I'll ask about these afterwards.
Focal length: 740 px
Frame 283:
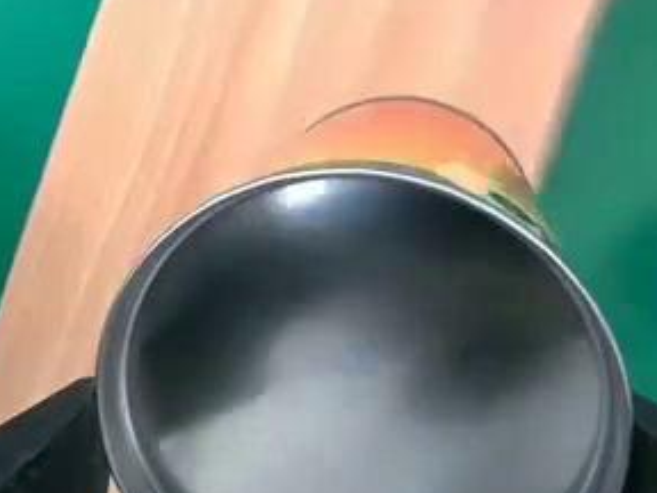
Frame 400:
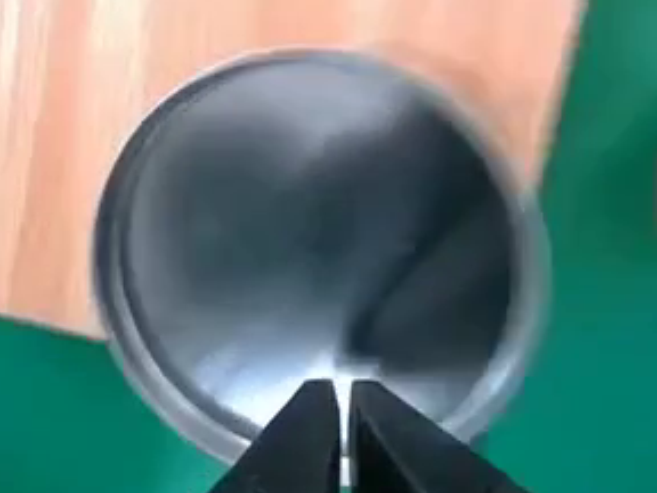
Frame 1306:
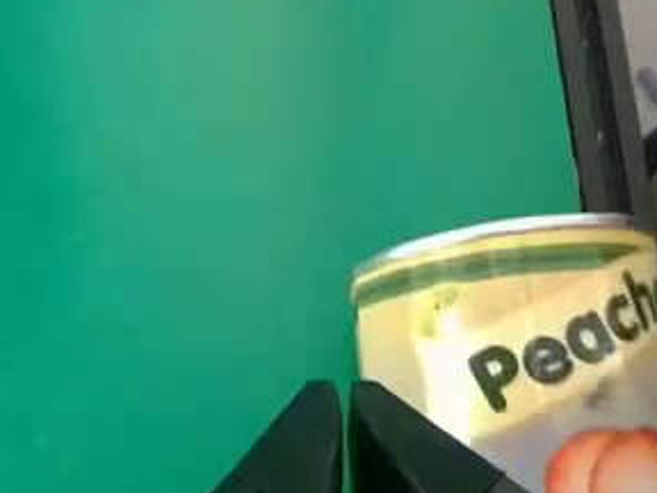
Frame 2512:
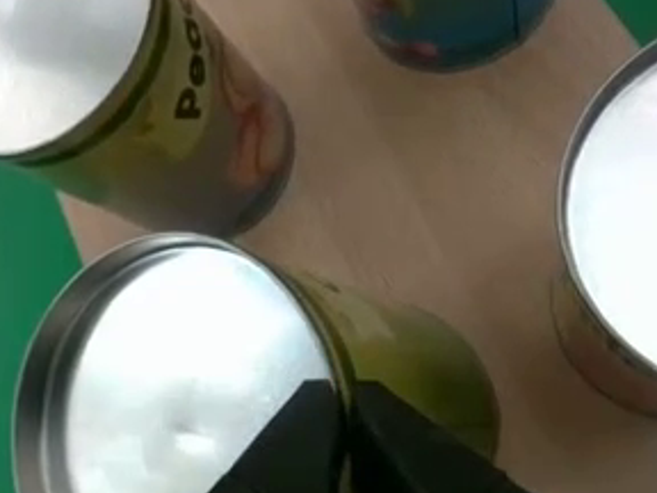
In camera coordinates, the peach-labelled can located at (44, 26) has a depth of 17.0cm.
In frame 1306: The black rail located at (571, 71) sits 23.0cm from the camera.
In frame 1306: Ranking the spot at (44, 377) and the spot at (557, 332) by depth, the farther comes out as the spot at (44, 377).
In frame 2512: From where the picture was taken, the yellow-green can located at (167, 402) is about 12.5cm away.
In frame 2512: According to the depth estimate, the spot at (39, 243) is 32.6cm from the camera.
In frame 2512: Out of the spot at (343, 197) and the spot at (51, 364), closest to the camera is the spot at (51, 364).
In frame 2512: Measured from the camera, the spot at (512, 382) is 21.8cm away.
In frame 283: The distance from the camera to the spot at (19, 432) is 8.2cm.
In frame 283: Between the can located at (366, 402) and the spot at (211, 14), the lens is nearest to the can located at (366, 402).
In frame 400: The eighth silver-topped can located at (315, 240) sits 15.0cm from the camera.
